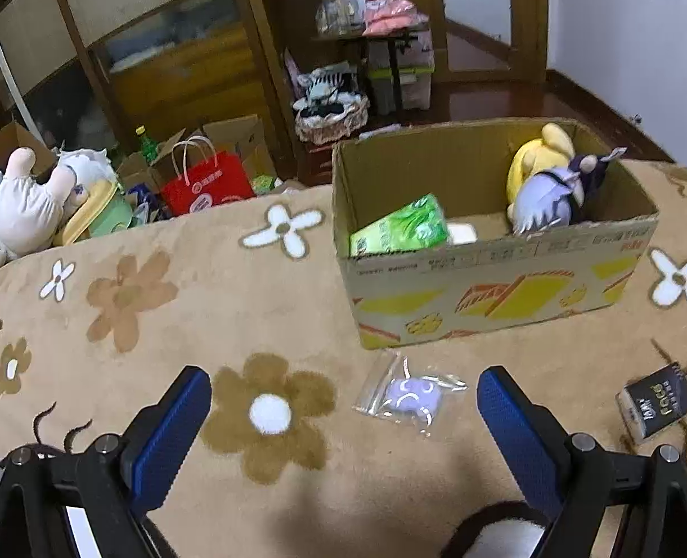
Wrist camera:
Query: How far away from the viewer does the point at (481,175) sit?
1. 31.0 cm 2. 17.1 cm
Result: 1
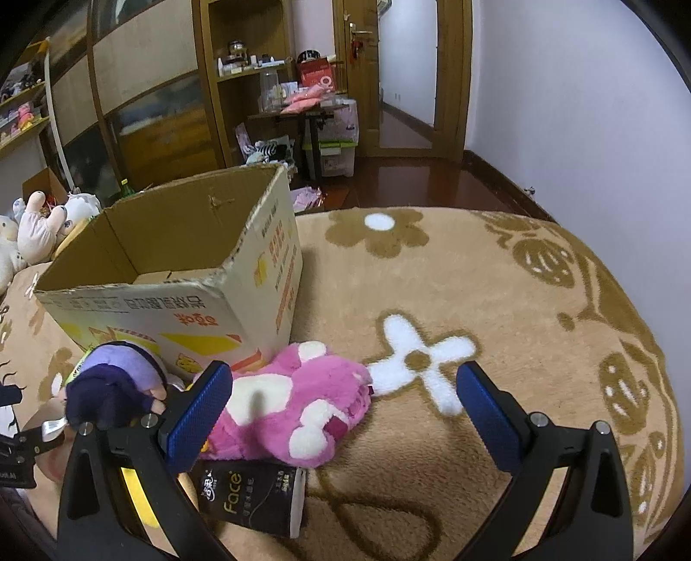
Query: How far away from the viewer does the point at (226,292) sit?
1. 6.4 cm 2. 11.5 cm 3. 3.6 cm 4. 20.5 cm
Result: 2
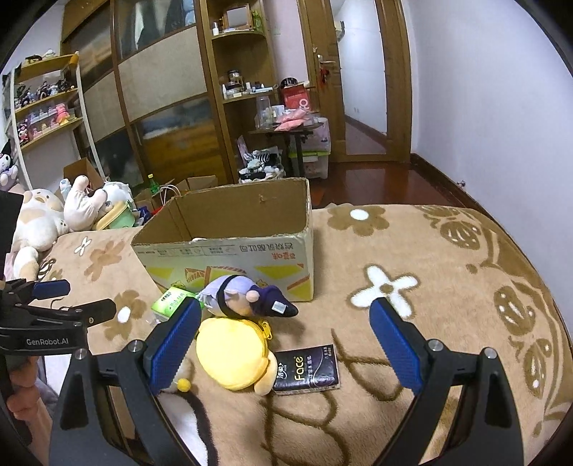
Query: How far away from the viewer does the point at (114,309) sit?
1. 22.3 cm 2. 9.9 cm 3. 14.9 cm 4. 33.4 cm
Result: 3
